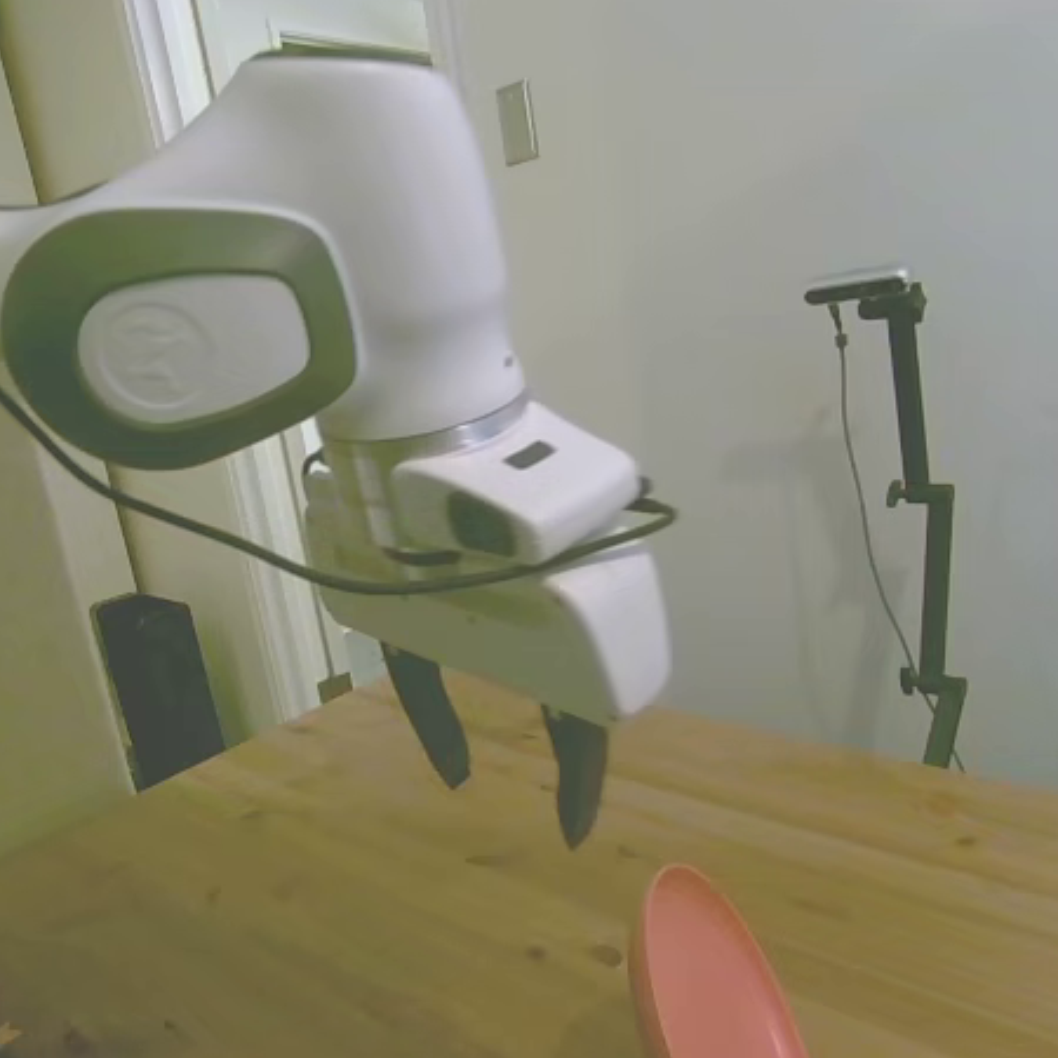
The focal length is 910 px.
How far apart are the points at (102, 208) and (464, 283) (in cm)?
12.0
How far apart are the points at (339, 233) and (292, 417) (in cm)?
6.5
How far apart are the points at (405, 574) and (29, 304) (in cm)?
19.1
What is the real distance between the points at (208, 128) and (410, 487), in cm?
14.0
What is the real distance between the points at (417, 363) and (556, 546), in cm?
8.6
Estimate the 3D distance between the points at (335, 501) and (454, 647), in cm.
9.1
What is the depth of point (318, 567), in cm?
47.1
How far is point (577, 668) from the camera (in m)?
0.372
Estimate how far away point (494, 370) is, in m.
0.359
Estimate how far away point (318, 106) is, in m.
0.300
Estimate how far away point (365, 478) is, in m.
0.362
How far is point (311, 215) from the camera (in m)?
0.308
